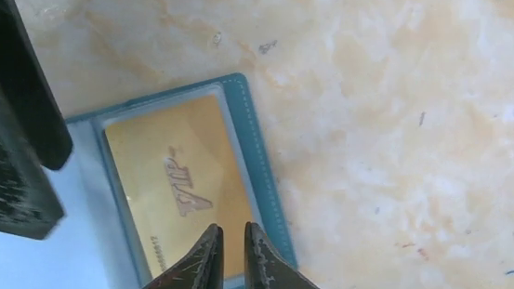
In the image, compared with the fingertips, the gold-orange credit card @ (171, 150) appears higher.
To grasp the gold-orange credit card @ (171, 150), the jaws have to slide left.
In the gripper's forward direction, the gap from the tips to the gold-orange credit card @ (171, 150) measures 5.1 centimeters.
